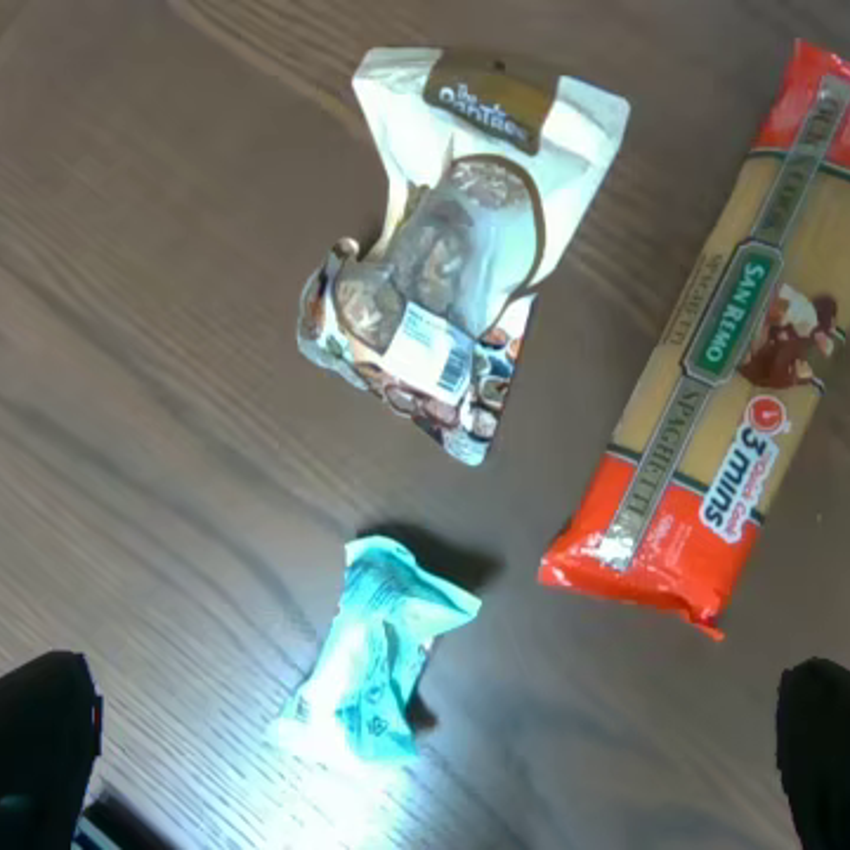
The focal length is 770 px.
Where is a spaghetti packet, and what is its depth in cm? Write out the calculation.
Position in the image: (652, 544)
Endpoints: (674, 311), (824, 385)
Span in the image = √((824 − 674)² + (385 − 311)²) = 167 px
Real span ≈ 8.4 cm
Depth = focal length × real span / span in the image = 770 × 8.4 / 167 = 38.7 cm
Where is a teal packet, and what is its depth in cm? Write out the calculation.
Position in the image: (343, 721)
Endpoints: (340, 758), (417, 565)
Span in the image = √((417 − 340)² + (758 − 565)²) = 208 px
Real span ≈ 10.1 cm
Depth = focal length × real span / span in the image = 770 × 10.1 / 208 = 37.4 cm
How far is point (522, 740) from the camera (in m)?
0.406
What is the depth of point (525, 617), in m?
0.414
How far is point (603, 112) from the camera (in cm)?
44.0
